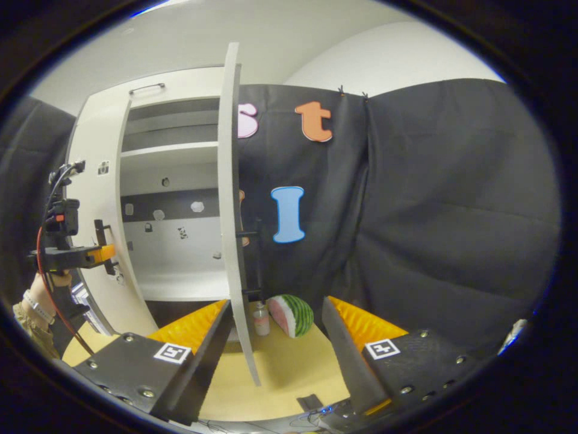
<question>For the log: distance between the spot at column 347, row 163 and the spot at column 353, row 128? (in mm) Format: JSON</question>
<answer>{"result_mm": 264}</answer>
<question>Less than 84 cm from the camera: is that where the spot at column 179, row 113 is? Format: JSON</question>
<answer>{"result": true}</answer>
